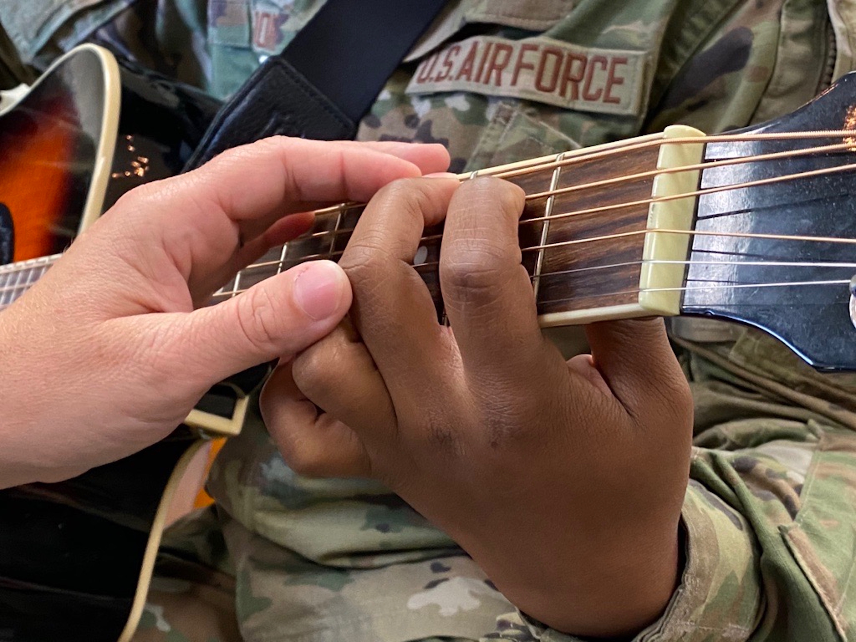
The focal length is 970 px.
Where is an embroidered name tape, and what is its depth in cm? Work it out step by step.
Location: (537, 73)
Edge pixels: (419, 65), (644, 82)
Size in pixels = √((644 − 419)² + (82 − 65)²) = 226 px
Physical size ≈ 10.7 cm
Depth = focal length × physical size / size in pixels = 970 × 10.7 / 226 = 45.9 cm
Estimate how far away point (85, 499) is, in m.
0.49
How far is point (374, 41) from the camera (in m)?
0.50
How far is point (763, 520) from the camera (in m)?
0.37
